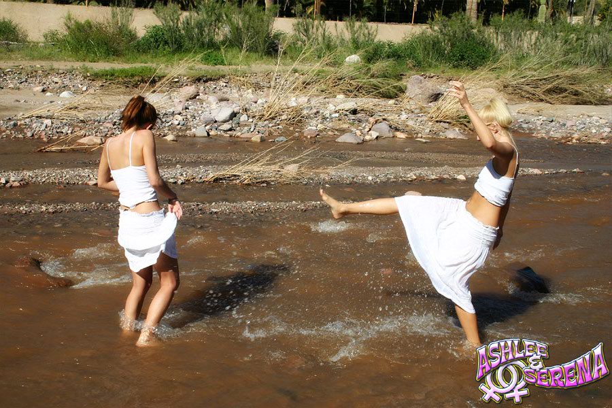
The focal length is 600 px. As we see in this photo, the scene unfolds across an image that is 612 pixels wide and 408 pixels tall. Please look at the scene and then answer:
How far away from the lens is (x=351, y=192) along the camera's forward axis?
833cm

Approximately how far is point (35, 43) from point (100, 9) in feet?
9.96

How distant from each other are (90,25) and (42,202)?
14.2 m

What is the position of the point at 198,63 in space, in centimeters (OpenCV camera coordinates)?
(-361, -474, 2025)

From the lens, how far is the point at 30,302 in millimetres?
4758

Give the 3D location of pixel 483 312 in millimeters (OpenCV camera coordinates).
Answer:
(1518, 926, 5125)

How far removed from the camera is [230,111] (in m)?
13.2

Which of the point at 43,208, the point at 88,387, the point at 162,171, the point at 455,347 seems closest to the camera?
the point at 88,387

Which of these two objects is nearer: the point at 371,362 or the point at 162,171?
the point at 371,362

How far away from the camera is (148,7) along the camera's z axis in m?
25.9

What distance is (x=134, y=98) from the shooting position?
12.6 ft

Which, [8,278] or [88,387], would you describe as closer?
[88,387]

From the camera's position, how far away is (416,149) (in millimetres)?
12008

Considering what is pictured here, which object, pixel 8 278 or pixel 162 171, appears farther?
pixel 162 171

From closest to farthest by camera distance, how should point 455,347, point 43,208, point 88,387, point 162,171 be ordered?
point 88,387
point 455,347
point 43,208
point 162,171

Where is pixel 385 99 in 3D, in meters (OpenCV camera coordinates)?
(2.14, -2.80, 16.09)

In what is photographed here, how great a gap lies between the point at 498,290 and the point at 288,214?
2.71 metres

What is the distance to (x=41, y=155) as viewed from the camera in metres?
10.0

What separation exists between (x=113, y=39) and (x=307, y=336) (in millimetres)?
17609

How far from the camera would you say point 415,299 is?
5.28m

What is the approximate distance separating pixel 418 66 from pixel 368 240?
55.8ft

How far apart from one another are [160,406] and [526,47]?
2203 centimetres

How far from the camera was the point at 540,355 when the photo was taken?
4.42m
